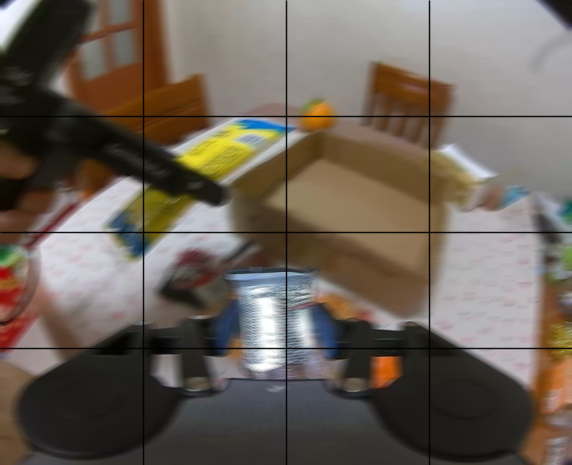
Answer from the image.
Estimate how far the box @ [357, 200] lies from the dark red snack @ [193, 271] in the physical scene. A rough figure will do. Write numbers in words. two hundred sixty-nine millimetres
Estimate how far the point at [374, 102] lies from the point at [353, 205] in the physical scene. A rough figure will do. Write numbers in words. nine hundred ninety millimetres
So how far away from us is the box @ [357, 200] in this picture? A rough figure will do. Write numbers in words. four hundred four millimetres
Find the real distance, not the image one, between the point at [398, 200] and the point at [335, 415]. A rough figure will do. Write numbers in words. four hundred twenty-eight millimetres
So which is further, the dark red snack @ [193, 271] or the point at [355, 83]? the point at [355, 83]
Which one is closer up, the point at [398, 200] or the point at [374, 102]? the point at [398, 200]
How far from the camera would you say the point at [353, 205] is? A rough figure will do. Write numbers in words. three hundred ninety-four millimetres
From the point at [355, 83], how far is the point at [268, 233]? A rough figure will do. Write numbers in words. one thousand two hundred millimetres
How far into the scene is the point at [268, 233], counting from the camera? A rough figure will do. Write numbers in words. three hundred thirteen millimetres
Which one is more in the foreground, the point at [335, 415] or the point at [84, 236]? the point at [335, 415]
